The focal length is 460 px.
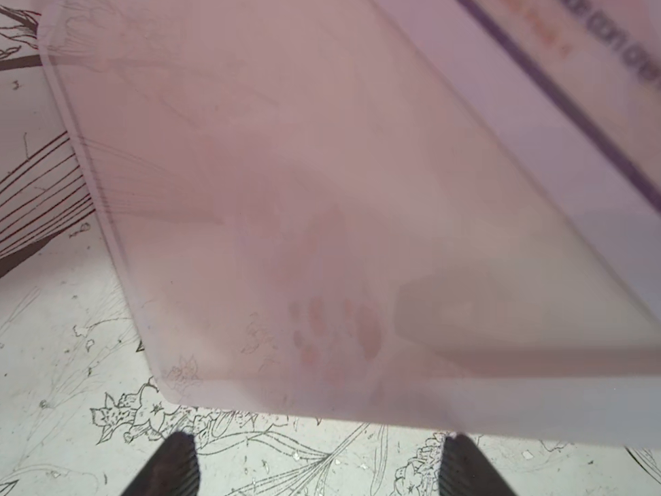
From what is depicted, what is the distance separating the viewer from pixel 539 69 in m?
0.065

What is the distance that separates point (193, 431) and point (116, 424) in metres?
0.034

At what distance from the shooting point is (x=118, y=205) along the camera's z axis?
0.192m

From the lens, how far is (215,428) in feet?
0.744

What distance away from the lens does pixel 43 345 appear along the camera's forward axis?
0.649 ft

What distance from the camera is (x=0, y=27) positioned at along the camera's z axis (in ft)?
0.653

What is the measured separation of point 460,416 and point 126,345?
164 millimetres

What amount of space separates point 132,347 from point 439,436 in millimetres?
180

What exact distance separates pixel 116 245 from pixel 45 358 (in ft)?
0.170

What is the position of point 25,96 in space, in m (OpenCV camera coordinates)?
(-0.140, -0.065, 0.201)

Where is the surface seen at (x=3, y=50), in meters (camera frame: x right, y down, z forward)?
(-0.149, -0.085, 0.199)

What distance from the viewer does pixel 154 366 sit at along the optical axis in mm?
212

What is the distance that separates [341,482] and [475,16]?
0.776 ft

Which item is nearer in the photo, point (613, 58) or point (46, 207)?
point (613, 58)

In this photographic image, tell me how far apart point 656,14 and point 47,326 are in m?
0.225

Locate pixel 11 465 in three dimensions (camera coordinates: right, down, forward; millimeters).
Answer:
(-128, 81, 190)

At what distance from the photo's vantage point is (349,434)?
25.7 centimetres

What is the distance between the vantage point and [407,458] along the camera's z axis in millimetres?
271

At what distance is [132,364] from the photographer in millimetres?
213
